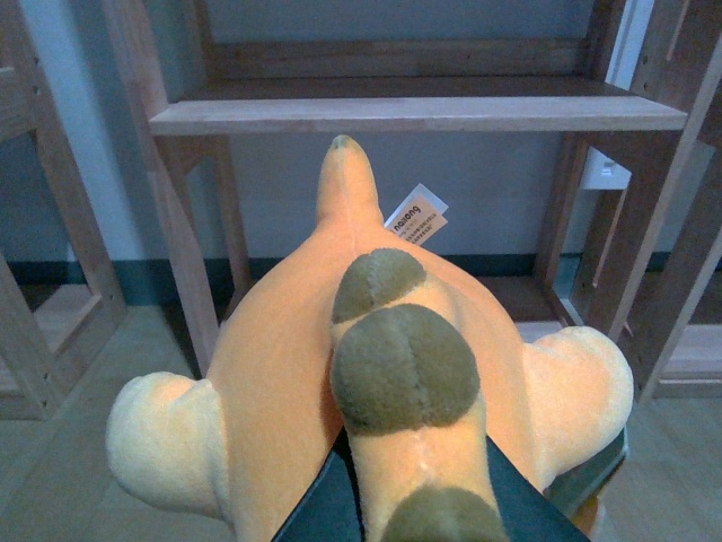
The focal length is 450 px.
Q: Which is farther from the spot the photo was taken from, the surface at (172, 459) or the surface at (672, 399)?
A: the surface at (672, 399)
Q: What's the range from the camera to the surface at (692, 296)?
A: 27.9 inches
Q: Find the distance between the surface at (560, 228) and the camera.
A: 38.3 inches
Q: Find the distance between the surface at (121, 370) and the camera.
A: 34.6 inches
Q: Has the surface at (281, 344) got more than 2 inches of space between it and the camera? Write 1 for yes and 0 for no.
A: 1
